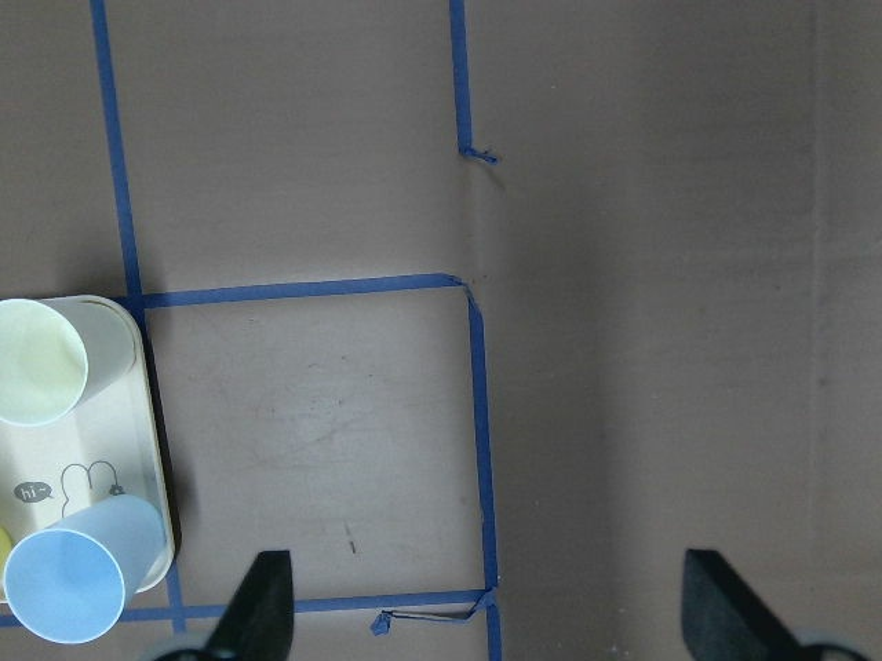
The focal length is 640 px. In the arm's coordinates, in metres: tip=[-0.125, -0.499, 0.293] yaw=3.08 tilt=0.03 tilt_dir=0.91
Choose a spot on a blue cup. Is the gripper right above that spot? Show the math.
Blue cup: pixel (70, 584)
Where the gripper would land: (469, 359)
Error right in the image ≈ -0.276 m
Error up in the image ≈ -0.147 m
Image right, in the arm's axes = (cos(yaw), sin(yaw)) = (cos(3.08), sin(3.08)) = (-0.998, 0.062)
Image up, in the arm's axes = (-sin(yaw), cos(yaw)) = (-0.062, -0.998)
Move = error right · image right + error up · image up = -0.276 · (-0.998, 0.062) + (-0.147) · (-0.062, -0.998) = (0.285, 0.130) m
Goal = tip + move = (-0.125, -0.499) + (0.285, 0.130) = (0.160, -0.369) m
Length of the move = √(0.285² + 0.130²) = 0.313 m
Lined up (within 0.02 m)? 0.313 ≥ 0.02, so no
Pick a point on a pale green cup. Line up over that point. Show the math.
Pale green cup: pixel (39, 362)
Where the gripper would land: (469, 359)
Error right in the image ≈ -0.308 m
Error up in the image ≈ 0.001 m
Image right, in the arm's axes = (cos(yaw), sin(yaw)) = (cos(3.08), sin(3.08)) = (-0.998, 0.062)
Image up, in the arm's axes = (-sin(yaw), cos(yaw)) = (-0.062, -0.998)
Move = error right · image right + error up · image up = -0.308 · (-0.998, 0.062) + 0.001 · (-0.062, -0.998) = (0.307, -0.020) m
Goal = tip + move = (-0.125, -0.499) + (0.307, -0.020) = (0.182, -0.519) m
Length of the move = √(0.307² + (-0.020)²) = 0.308 m
Already lined up (within 0.02 m)? 0.308 ≥ 0.02, so no
